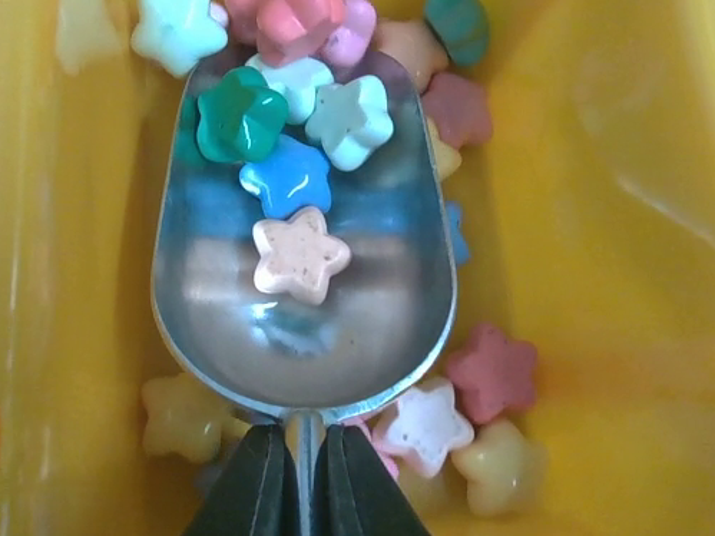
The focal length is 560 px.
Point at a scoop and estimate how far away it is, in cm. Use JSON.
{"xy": [297, 364], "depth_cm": 10.8}
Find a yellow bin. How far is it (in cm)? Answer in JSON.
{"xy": [7, 344], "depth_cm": 6.9}
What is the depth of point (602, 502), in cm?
11.3
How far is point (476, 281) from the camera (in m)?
0.152
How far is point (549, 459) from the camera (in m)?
0.131
